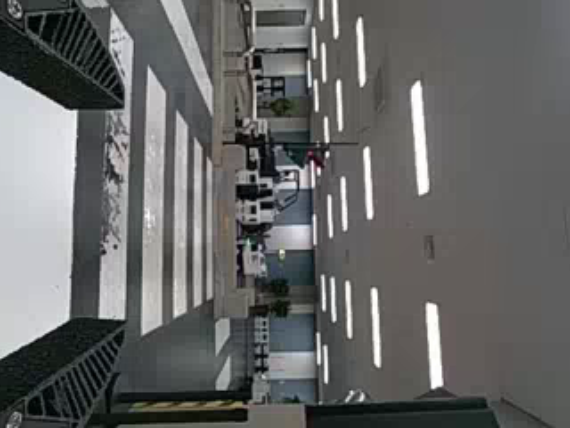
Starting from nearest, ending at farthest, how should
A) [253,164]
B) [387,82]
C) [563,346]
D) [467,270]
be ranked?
1. [563,346]
2. [467,270]
3. [387,82]
4. [253,164]

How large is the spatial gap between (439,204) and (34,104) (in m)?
3.881

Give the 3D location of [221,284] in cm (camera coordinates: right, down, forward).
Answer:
(-109.2, 120.9, 660.9)

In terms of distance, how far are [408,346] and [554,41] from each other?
11.932 feet

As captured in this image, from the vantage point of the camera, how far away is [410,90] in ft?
15.317

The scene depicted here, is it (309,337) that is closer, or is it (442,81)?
(442,81)

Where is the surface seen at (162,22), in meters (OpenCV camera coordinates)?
(-1.184, -1.856, 3.673)

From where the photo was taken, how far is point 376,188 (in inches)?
243.83

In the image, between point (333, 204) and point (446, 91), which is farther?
point (333, 204)

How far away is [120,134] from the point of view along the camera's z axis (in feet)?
8.636

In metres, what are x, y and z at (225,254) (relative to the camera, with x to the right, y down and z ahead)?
(-1.078, 0.720, 6.914)

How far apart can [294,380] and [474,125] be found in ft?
38.557

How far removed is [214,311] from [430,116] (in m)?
4.326

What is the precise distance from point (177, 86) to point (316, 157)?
301.6cm

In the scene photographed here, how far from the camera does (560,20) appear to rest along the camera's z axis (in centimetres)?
227.0

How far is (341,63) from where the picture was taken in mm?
8780

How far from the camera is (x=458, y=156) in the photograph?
350.2 centimetres

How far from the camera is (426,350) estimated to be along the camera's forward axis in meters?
4.257

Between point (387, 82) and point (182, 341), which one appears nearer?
point (182, 341)

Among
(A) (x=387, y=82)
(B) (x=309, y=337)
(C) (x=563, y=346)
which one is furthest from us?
(B) (x=309, y=337)

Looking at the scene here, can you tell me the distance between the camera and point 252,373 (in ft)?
42.329

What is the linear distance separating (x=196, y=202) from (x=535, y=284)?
389.0cm

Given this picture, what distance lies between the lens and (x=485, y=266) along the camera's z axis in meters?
3.082
